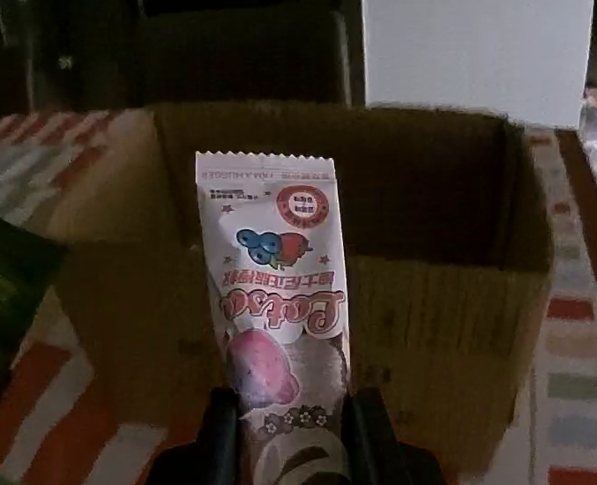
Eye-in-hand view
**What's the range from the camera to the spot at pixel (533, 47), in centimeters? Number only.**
124.7

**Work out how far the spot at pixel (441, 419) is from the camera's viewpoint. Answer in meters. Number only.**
0.245

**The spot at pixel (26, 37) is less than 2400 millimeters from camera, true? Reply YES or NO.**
YES

